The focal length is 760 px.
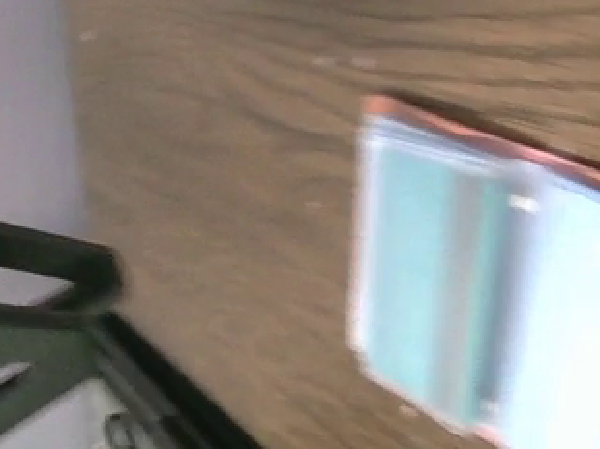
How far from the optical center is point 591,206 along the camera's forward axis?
19.6 cm

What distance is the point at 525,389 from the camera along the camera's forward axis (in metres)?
0.225

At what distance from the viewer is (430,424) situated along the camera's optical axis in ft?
0.940

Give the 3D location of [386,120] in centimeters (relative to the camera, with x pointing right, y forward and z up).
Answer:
(3.0, 26.0, 3.5)

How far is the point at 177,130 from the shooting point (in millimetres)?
456

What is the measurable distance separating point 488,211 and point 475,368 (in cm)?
5.4

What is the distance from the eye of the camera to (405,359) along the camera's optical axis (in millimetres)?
269

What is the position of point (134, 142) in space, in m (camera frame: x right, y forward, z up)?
(-0.105, 0.521, 0.052)

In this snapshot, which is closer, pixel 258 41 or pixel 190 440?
pixel 258 41

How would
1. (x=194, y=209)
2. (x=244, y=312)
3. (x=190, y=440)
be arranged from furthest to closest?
(x=190, y=440), (x=194, y=209), (x=244, y=312)

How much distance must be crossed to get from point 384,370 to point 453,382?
38 mm

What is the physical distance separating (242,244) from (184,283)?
0.312ft

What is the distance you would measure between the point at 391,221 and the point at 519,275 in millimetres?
56

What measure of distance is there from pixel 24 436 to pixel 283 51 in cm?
54.7

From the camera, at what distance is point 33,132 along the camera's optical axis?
67.3 cm

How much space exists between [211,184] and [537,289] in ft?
0.797

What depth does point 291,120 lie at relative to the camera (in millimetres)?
342

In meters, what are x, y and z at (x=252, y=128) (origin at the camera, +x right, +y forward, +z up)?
(-0.021, 0.374, 0.045)

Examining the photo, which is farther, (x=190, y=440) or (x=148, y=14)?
(x=190, y=440)

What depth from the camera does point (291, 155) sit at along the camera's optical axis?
347mm

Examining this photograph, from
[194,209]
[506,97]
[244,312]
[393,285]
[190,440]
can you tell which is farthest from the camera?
[190,440]

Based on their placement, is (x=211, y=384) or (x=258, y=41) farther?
(x=211, y=384)

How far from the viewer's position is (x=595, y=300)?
0.198 m
